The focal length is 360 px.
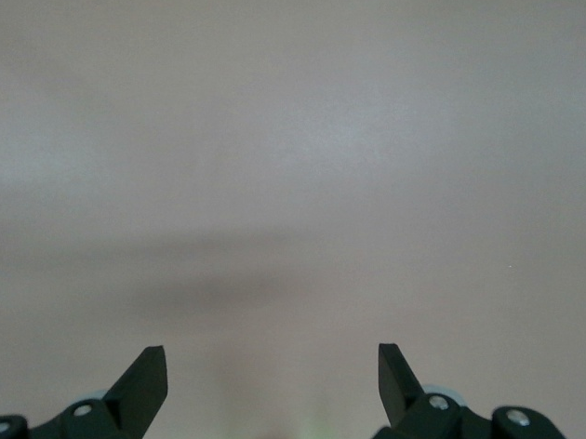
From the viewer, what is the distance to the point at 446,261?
663mm

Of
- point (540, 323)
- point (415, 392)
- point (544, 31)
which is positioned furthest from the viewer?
point (540, 323)

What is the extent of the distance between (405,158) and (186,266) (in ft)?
1.46

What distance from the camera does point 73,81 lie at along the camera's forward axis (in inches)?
24.67

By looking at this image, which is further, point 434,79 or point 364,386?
point 364,386

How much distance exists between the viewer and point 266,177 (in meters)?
0.65

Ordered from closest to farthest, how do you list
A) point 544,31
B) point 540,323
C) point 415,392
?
point 415,392 → point 544,31 → point 540,323

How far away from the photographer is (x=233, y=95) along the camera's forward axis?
2.059 ft

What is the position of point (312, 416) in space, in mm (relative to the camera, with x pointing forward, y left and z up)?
(707, -39, -389)

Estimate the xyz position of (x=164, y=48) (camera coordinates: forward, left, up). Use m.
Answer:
(0.618, 0.222, 0.294)

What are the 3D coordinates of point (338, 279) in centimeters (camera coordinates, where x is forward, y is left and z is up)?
(66.9, -8.4, -11.2)

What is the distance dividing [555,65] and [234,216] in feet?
2.03

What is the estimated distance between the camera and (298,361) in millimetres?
692

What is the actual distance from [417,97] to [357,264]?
315mm

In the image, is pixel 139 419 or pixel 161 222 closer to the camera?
pixel 139 419

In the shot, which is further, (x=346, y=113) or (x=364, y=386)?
(x=364, y=386)

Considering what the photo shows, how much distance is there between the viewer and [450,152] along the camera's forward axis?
25.02 inches

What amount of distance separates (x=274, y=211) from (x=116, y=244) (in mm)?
300

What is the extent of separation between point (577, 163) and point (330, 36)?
1.619 ft

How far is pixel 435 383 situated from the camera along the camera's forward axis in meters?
0.69

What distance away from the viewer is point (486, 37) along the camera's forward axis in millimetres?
609

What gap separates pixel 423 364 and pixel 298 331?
252mm

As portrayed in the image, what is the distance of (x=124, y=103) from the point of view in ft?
2.07
